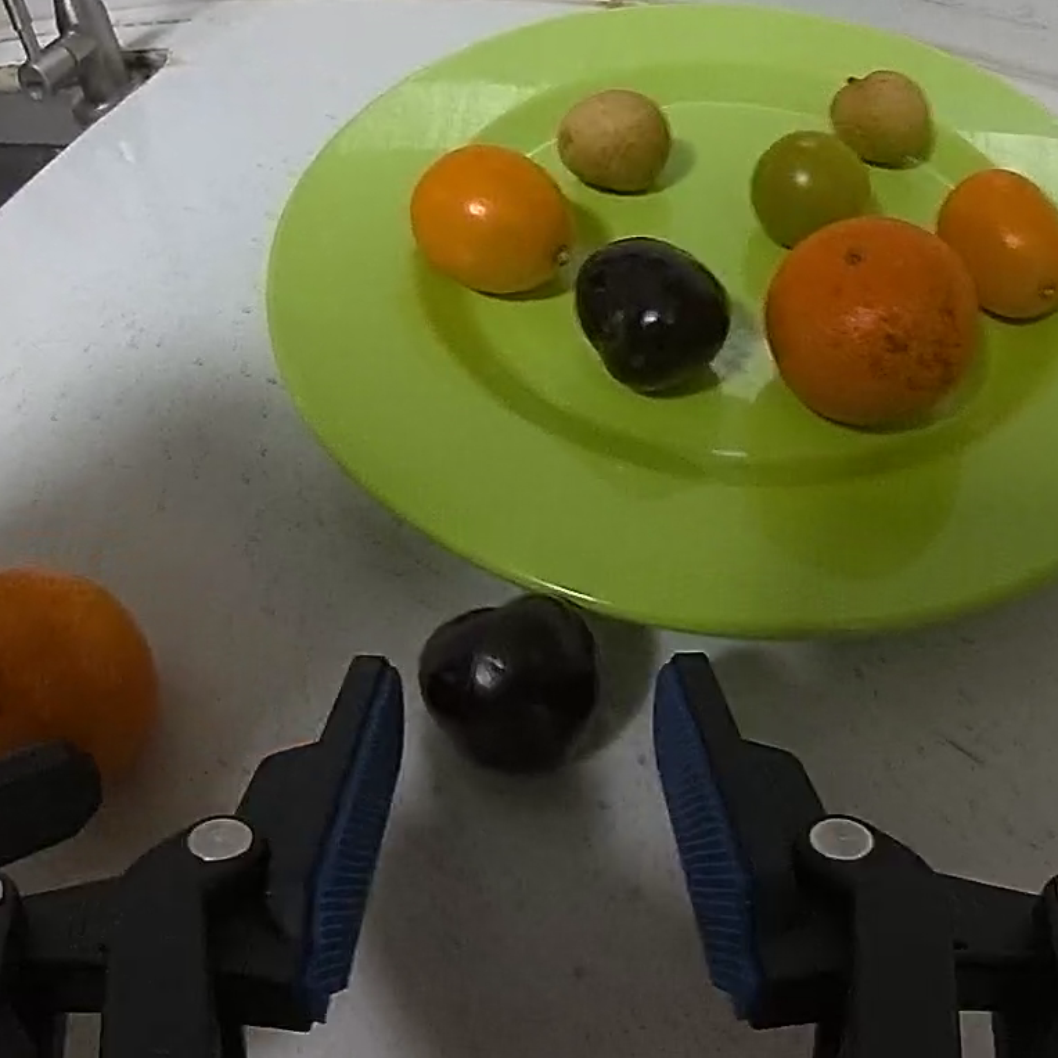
(1) the dark fruit at (511,686), width
Solution: 2.5 cm
(2) distance camera the dark fruit at (511,686)
Solution: 11.3 cm
(3) Tell me the distance from the viewpoint to the green plate at (1044,564).
Solution: 12.0 cm
